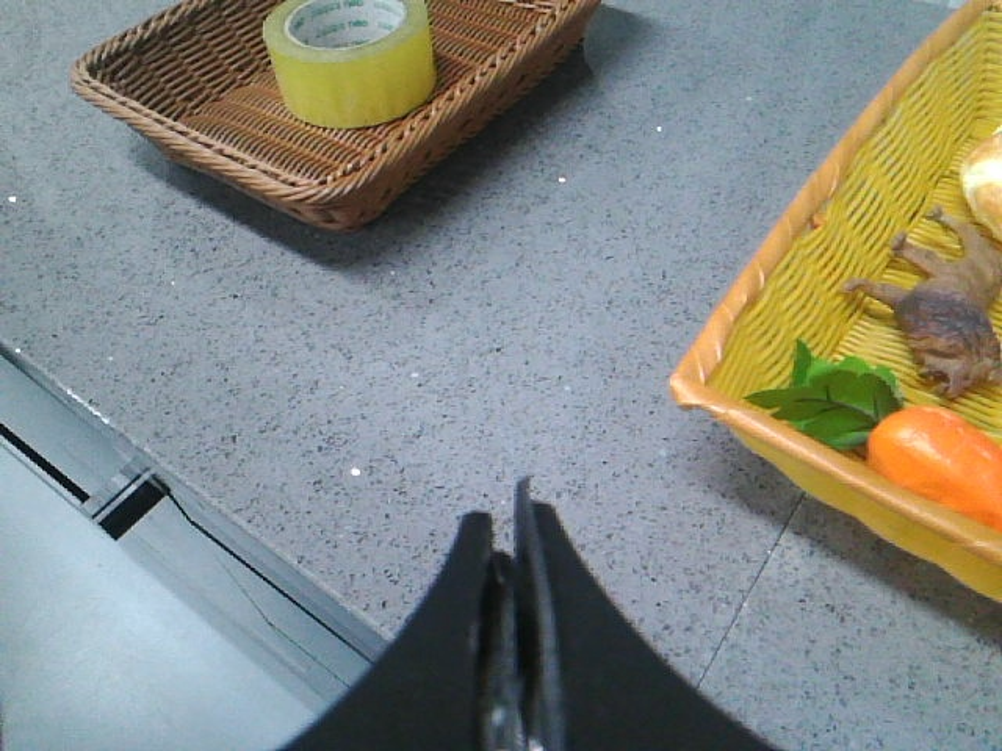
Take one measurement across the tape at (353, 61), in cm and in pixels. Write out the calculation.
Physical size: about 10.5 cm
Edge pixels: (273, 64), (432, 64)
Size in the image = 432 - 273 = 159 px
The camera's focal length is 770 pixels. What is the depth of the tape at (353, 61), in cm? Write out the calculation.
Depth = focal length * physical size / size in the image = 770 * 10.5 / 159 = 50.8 cm
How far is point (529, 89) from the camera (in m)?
0.549
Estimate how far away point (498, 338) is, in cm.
41.8
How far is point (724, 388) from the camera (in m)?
0.312
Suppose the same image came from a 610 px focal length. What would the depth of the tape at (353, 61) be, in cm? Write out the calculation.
Depth = focal length * physical size / size in the image = 610 * 10.5 / 159 = 40.3 cm
